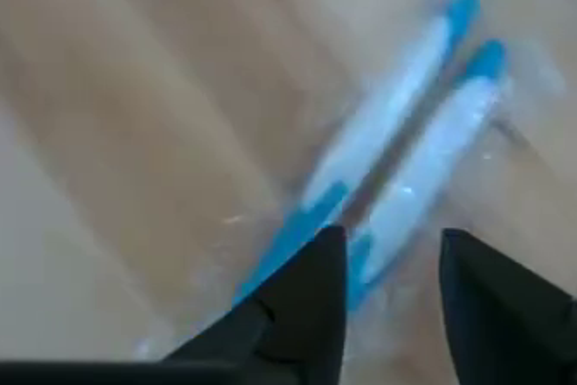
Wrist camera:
jaw tips to the toothbrush at x=355, y=151 forward along the tool axis:
1.7in
in-plane offset from the gripper axis to the toothbrush at x=355, y=151:
0.3in left; 0.2in up
